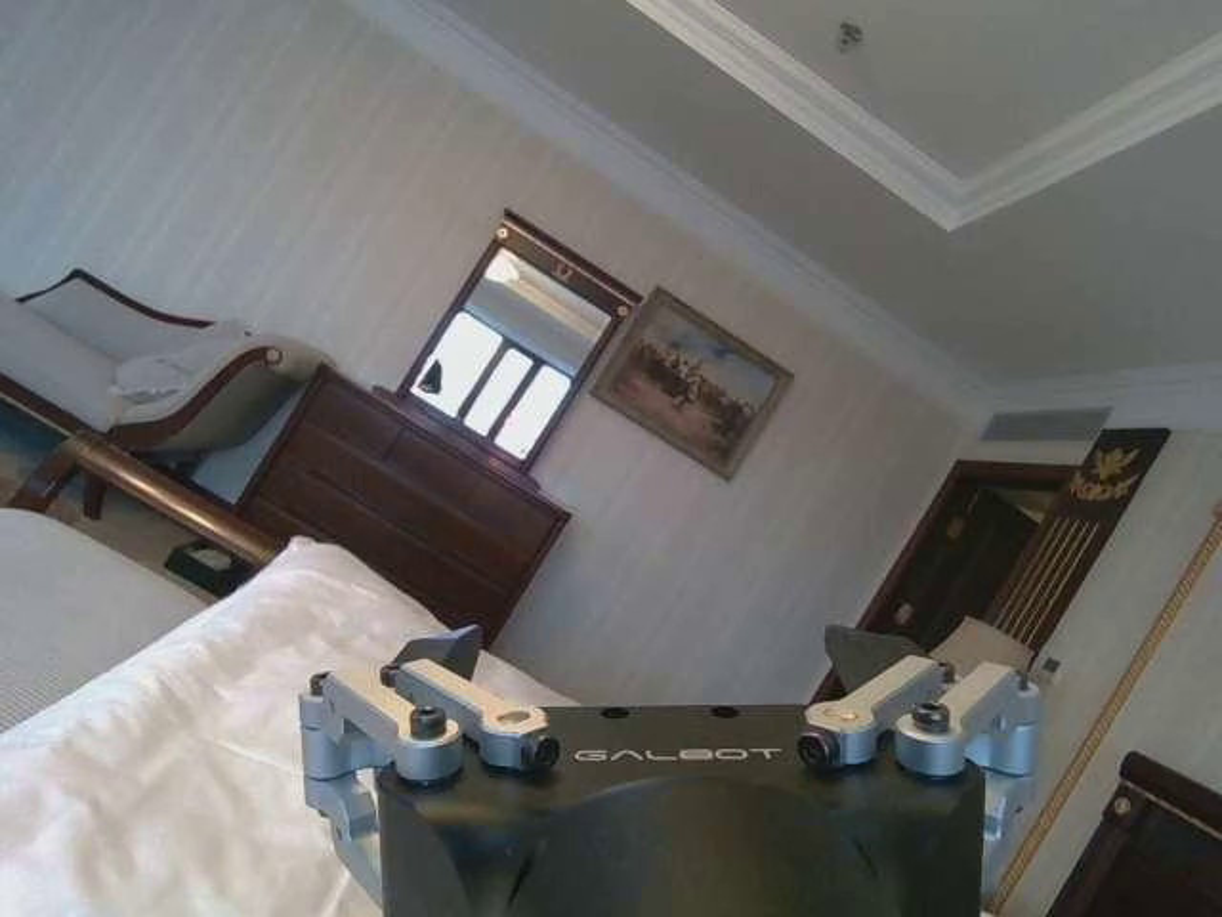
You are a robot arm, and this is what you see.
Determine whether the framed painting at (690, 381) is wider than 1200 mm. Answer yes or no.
no
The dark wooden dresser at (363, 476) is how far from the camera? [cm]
approximately 295.1 cm
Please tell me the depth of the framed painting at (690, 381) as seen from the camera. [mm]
approximately 3553 mm
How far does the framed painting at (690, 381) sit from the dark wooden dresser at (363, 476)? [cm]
approximately 153.3 cm
